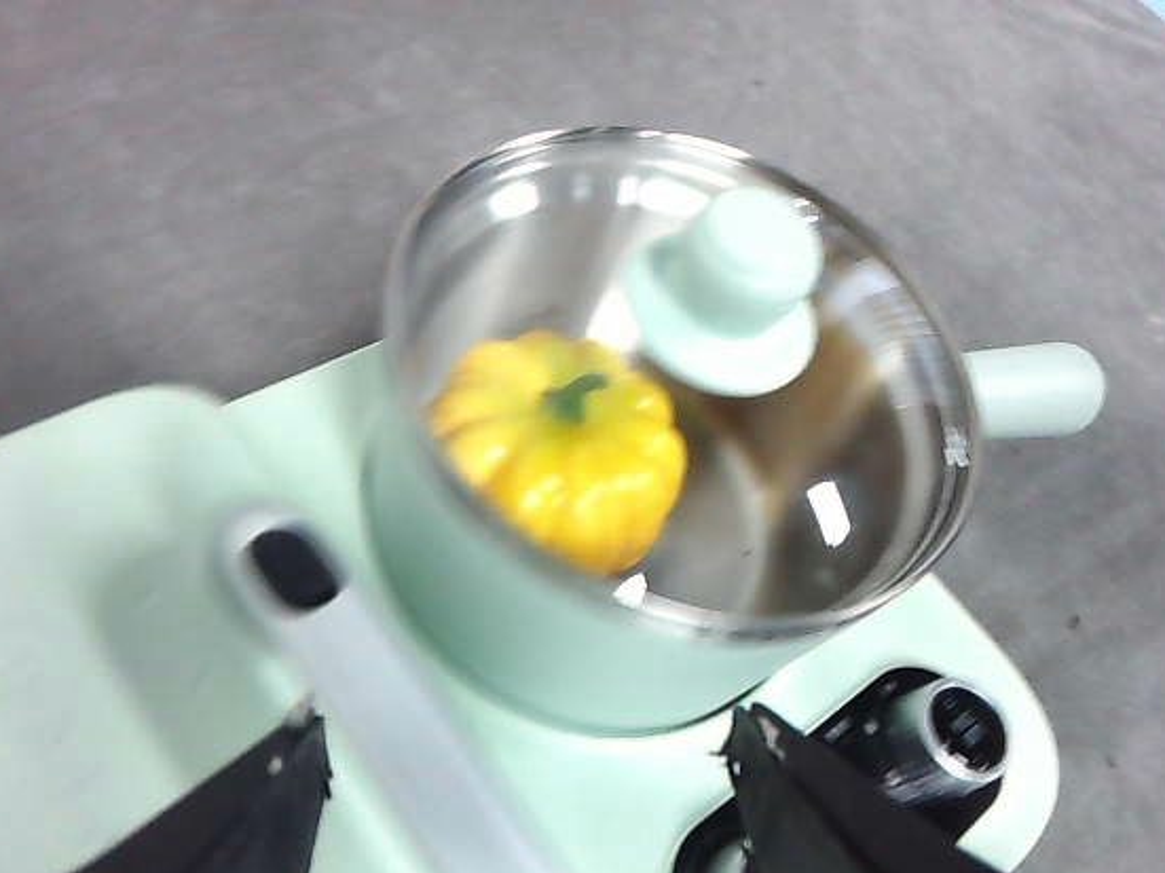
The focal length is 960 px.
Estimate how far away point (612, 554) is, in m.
0.275
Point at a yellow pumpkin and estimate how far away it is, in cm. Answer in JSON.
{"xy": [561, 453], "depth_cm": 27.0}
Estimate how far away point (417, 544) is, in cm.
25.0
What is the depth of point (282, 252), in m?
0.416
